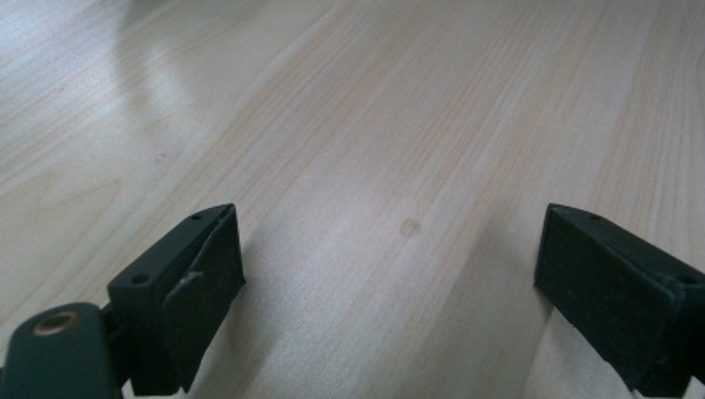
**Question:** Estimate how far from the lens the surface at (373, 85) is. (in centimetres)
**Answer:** Maybe 14.0 centimetres.

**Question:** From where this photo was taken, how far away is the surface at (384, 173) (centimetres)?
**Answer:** Roughly 12.0 centimetres from the viewpoint.

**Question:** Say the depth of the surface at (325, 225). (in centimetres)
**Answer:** Roughly 11.1 centimetres.

